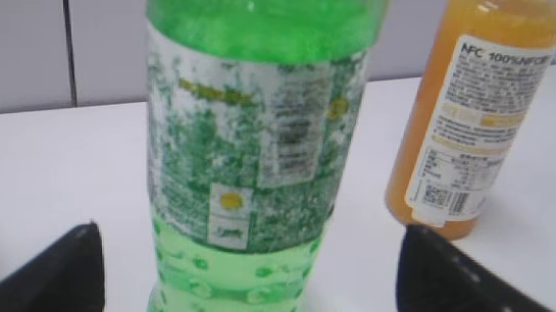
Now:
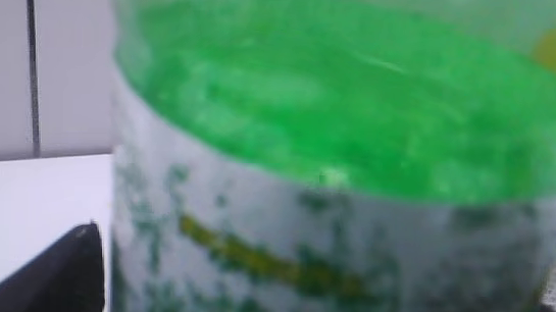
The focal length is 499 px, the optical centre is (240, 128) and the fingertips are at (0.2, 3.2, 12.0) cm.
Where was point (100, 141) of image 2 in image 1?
[120, 94]
